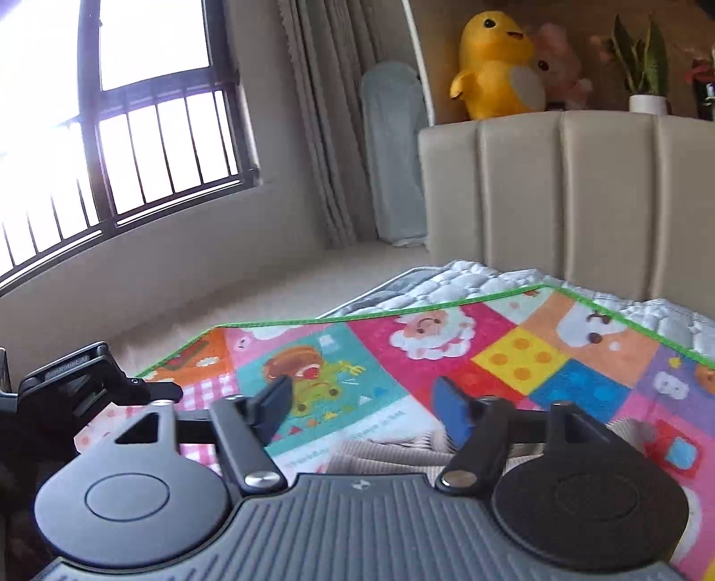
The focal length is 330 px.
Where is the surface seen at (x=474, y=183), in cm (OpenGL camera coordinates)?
(24.1, 25.8, -65.2)

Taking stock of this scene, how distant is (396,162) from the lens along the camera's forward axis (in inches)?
52.67

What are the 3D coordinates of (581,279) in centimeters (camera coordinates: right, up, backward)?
(41.5, 4.6, -53.1)

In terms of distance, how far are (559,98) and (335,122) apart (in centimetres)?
96.8

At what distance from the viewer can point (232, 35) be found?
1.04 metres

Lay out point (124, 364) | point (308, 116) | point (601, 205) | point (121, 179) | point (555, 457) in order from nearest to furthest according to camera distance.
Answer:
point (555, 457), point (601, 205), point (124, 364), point (121, 179), point (308, 116)

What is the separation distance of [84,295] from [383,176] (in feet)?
4.40

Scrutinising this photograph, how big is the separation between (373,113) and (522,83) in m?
0.80

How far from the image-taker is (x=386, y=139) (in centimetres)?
130.8

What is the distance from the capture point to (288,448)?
341 millimetres

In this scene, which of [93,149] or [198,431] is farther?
[93,149]

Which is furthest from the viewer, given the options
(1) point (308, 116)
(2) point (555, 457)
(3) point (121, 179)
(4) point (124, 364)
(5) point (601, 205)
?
(1) point (308, 116)

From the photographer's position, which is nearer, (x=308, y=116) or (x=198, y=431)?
(x=198, y=431)

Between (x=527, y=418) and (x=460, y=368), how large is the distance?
1.123 feet

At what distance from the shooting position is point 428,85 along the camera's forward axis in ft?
2.34

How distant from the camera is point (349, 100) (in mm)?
1342

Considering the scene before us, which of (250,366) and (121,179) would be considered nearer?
(250,366)

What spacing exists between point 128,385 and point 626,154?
0.70 m

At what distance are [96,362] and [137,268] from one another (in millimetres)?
1185

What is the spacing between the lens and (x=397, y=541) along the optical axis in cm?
4.3

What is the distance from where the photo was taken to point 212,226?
123.8cm

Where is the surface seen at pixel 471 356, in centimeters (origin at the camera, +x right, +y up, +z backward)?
(14.5, -7.0, -42.0)

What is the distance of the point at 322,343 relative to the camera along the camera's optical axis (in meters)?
0.51
